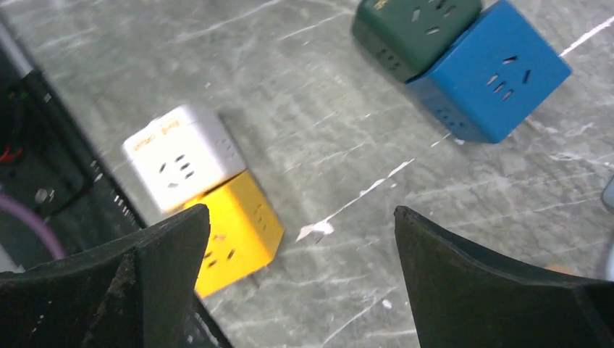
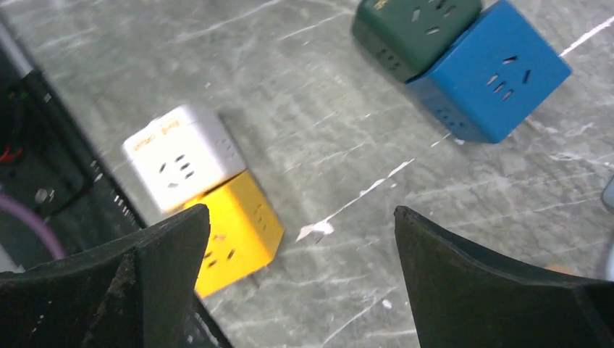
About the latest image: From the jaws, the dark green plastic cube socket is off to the right as seen in the photo.
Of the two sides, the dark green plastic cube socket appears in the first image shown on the right.
